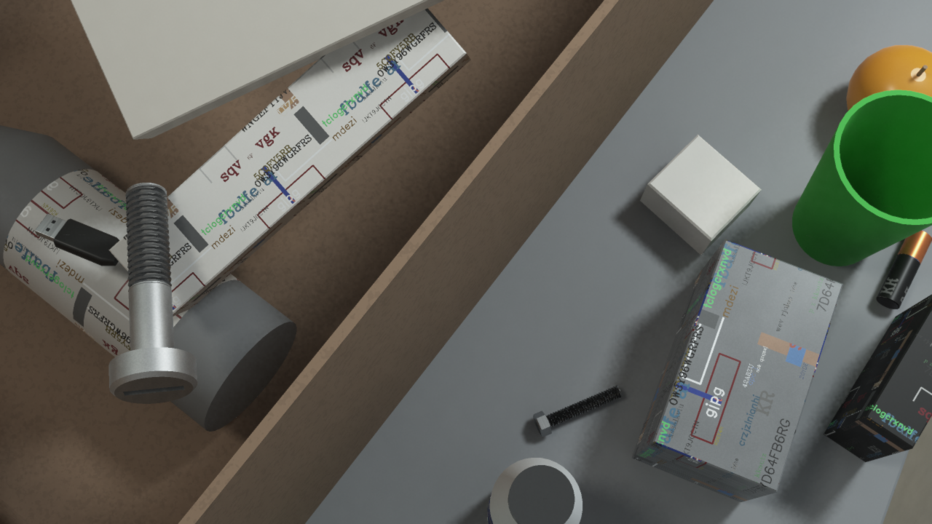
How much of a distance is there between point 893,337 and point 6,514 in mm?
512

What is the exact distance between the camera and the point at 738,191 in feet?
2.079

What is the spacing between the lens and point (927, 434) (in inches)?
51.86

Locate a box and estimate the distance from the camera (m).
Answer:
(738, 373), 0.557 m

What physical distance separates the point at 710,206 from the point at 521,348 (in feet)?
0.463

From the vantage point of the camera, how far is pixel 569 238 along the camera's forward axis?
2.160ft

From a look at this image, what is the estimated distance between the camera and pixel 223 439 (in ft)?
2.035

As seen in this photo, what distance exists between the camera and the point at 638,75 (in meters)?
0.630

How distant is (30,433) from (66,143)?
7.23 inches

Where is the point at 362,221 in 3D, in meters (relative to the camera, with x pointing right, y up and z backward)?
(-0.064, 0.025, -0.659)

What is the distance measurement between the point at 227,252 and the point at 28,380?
19.3cm

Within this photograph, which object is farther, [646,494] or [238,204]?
[646,494]

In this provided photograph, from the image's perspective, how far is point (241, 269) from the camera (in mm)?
650

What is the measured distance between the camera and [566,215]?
0.663 m

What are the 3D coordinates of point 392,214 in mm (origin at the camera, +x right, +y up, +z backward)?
(-46, 30, -660)

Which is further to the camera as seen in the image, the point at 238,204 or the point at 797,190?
the point at 797,190

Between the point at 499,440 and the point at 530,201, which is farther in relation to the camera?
the point at 499,440

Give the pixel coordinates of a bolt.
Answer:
[150,308]

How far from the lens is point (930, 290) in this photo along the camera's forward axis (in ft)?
2.126
